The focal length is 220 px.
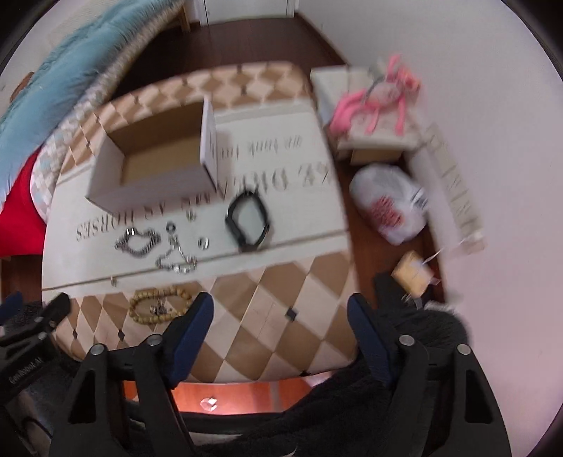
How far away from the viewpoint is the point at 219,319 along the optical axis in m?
0.239

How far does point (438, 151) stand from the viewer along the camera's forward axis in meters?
0.547

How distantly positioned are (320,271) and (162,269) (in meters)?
0.201

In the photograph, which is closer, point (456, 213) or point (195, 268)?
point (195, 268)

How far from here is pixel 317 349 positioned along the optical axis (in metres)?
0.234

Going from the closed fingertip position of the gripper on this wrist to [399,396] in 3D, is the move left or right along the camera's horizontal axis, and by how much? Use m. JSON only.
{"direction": "right", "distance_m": 0.035}

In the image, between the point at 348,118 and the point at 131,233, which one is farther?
the point at 348,118

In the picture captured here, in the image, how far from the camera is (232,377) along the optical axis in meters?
0.221

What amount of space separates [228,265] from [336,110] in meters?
0.632

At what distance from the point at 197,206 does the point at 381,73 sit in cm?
85.1

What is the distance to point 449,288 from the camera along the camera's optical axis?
59.3cm

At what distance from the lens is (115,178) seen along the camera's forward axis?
0.264 metres

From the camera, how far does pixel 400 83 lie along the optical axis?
1.713ft

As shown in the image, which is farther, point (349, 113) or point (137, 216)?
point (349, 113)

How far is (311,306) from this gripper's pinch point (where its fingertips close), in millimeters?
131

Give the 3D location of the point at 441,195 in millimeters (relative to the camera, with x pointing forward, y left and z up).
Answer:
(585, -558, 150)

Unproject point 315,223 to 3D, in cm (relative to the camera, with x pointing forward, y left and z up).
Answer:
(27.3, -4.5, 2.0)

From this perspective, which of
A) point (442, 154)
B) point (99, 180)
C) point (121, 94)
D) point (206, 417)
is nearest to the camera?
point (99, 180)

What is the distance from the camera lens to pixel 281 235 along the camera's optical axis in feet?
0.877

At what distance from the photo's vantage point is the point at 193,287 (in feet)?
0.811

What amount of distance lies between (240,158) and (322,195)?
128 mm

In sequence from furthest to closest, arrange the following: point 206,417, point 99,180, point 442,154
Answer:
point 442,154 → point 206,417 → point 99,180

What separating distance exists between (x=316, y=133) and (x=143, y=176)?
0.918 feet

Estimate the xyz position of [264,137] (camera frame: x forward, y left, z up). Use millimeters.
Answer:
(304, 23, 153)

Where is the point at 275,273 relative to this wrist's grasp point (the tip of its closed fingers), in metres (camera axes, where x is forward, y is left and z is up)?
(0.126, 0.006, -0.004)

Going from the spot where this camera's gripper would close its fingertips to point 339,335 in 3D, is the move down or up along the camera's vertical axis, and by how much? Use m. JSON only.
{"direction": "down", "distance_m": 0.081}

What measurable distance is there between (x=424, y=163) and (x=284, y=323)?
76.2cm
